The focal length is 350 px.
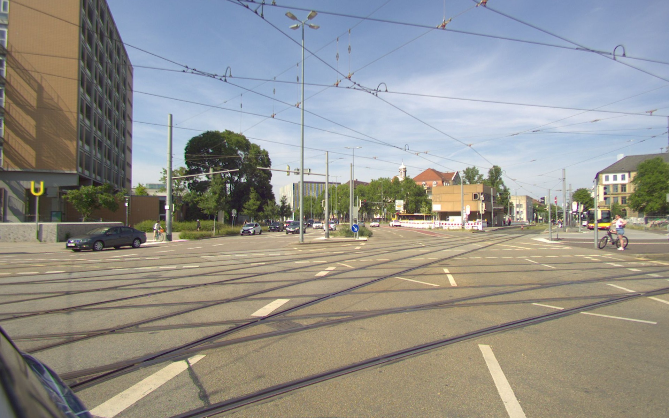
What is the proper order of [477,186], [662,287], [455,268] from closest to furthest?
[662,287], [455,268], [477,186]

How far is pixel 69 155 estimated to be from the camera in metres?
45.1

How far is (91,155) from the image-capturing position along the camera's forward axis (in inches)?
2056

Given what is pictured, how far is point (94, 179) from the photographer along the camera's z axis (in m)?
55.0

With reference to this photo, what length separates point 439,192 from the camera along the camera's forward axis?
6535 cm

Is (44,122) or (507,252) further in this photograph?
(44,122)

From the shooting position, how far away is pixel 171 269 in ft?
34.9

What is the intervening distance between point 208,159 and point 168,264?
63790mm

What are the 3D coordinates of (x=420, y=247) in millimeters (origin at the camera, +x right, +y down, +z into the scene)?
(4771, 2046, 18296)

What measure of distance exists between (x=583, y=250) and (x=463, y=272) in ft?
33.1

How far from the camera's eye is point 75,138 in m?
45.3

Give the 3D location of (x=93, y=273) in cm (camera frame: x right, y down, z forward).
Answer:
(-664, 182, 980)

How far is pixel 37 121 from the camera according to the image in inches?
1731

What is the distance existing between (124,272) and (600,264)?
14708 mm

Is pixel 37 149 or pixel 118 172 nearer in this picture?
pixel 37 149

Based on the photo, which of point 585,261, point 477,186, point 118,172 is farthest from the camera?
point 118,172

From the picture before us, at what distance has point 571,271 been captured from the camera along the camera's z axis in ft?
31.9

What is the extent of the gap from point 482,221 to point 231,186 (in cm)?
4698

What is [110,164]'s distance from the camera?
64890 mm

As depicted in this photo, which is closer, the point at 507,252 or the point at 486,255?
the point at 486,255

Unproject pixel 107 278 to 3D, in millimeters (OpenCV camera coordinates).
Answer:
(-5783, 1796, 9058)

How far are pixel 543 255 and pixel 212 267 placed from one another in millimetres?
12983

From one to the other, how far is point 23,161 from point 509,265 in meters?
54.9
